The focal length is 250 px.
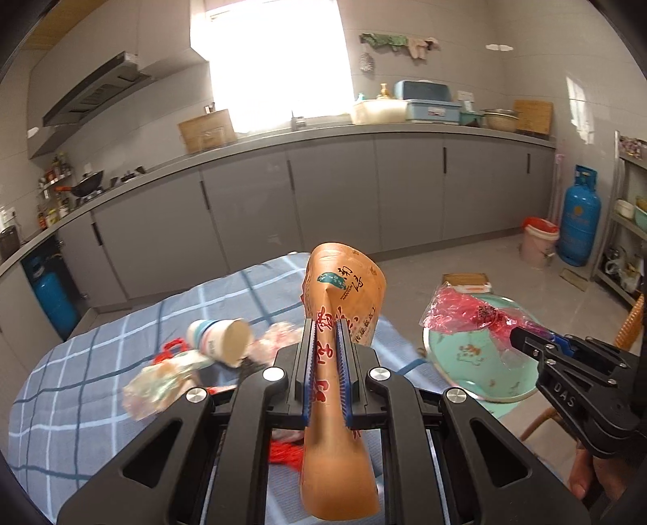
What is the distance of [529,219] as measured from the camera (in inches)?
45.50

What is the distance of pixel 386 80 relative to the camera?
54.38 inches

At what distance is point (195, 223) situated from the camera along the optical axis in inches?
45.35

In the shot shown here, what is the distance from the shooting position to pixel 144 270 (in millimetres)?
1216

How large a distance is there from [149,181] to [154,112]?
2.577ft

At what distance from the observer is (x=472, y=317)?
7.09 inches

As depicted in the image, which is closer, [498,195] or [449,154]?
[449,154]

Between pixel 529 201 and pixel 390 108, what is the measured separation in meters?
1.30

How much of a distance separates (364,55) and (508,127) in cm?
110.3

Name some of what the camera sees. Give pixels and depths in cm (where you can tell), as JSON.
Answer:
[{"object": "wrapper", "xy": [465, 313], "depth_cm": 18.2}, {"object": "orange snack bag", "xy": [344, 283], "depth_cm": 14.1}, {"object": "basin", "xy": [469, 360]}, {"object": "paper cup", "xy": [220, 341], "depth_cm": 28.9}, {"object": "crumpled bag", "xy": [162, 380], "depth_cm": 20.4}, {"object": "blue checked table", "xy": [81, 388]}]

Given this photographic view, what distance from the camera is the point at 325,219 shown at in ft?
4.12

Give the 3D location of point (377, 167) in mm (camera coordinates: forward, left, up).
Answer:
(1155, -267, 485)

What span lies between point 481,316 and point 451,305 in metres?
0.03

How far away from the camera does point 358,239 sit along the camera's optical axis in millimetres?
1341

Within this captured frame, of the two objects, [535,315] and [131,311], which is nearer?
[535,315]

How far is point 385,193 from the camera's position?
1226mm

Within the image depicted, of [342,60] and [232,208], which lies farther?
[342,60]

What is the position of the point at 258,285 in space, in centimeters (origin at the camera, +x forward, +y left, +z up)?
(49.6, 13.4, -4.1)
